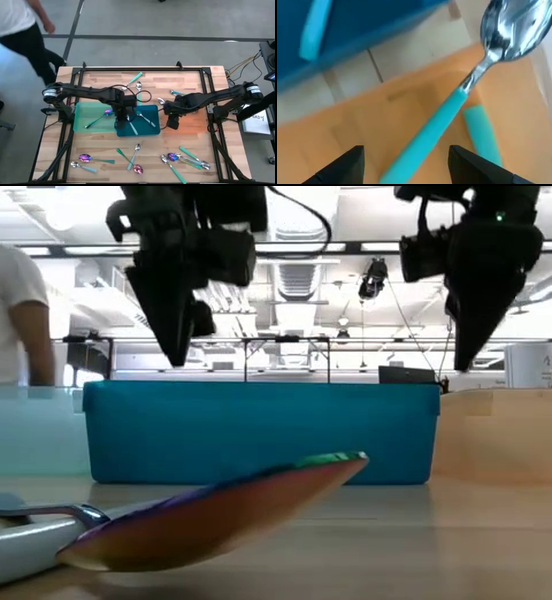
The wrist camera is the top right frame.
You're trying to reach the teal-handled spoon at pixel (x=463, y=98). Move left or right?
It's right for the teal-handled spoon at pixel (x=463, y=98).
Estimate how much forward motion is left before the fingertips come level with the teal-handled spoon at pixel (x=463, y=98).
It's 0.056 m.
